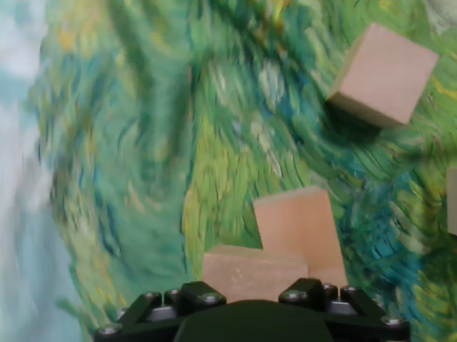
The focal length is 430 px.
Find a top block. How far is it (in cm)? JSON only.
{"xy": [388, 65], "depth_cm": 32.7}
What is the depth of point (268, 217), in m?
0.328
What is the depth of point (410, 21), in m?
0.383
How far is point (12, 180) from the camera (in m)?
0.371
